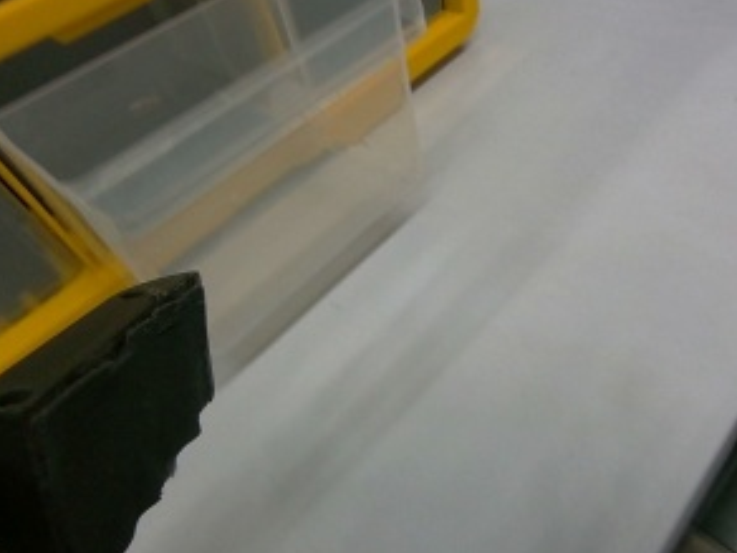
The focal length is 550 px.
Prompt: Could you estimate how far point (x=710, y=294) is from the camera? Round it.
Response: About 19 centimetres

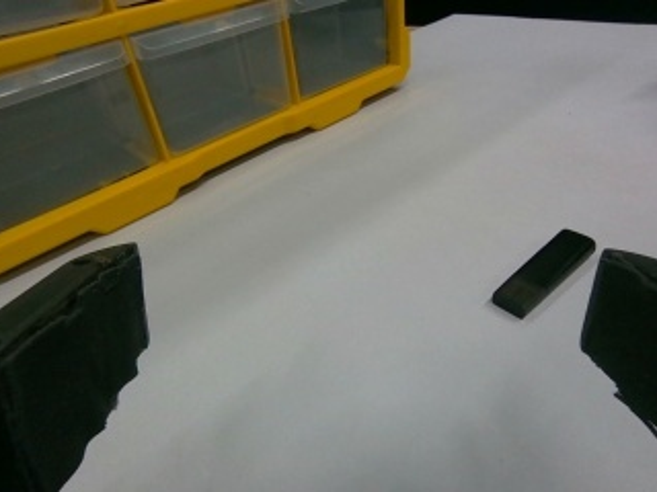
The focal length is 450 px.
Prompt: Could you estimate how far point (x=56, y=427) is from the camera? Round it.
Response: About 6 centimetres

